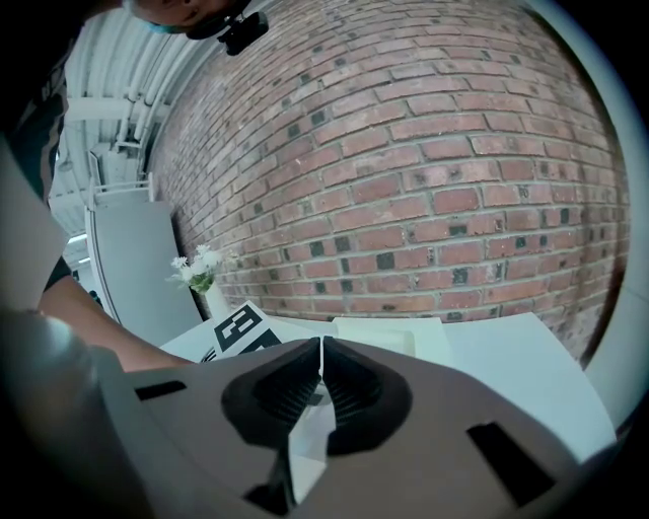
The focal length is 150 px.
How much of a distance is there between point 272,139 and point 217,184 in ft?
1.09

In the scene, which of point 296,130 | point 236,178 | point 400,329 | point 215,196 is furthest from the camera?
point 215,196

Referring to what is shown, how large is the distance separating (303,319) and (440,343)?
0.41 metres

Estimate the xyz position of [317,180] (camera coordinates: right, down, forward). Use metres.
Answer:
(-0.013, -0.210, 0.368)

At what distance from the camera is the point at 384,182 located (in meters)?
0.31

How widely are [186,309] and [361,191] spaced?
4.037ft

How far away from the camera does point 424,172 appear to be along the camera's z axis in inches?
10.43

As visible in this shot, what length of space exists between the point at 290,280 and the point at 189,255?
34.09 inches

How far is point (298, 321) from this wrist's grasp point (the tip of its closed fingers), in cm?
42.8

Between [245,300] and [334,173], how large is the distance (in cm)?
62.6

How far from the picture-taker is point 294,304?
0.52 meters

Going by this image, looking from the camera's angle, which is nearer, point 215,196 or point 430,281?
point 430,281

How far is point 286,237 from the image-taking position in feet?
1.49

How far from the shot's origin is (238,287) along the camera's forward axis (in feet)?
2.11

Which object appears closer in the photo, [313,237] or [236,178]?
[313,237]

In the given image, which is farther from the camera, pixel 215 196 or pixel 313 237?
pixel 215 196

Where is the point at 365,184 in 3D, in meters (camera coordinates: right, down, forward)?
(0.098, -0.178, 0.325)

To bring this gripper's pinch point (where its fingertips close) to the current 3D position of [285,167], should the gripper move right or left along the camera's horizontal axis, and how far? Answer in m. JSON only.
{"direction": "left", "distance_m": 0.101}

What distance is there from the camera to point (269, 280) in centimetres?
53.9

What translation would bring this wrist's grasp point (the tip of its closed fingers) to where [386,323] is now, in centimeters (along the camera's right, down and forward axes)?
(14.4, 7.9, 19.4)

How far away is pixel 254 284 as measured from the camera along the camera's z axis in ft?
1.92

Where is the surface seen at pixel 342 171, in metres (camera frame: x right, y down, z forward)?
(0.047, -0.218, 0.337)

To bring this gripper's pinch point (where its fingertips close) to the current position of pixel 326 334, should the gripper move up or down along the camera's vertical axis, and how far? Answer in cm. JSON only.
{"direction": "down", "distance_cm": 14.2}

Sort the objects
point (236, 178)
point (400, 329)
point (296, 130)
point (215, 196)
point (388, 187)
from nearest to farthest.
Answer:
point (400, 329) < point (388, 187) < point (296, 130) < point (236, 178) < point (215, 196)

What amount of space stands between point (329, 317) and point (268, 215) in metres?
0.38

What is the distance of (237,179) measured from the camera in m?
0.48

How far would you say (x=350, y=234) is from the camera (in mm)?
375
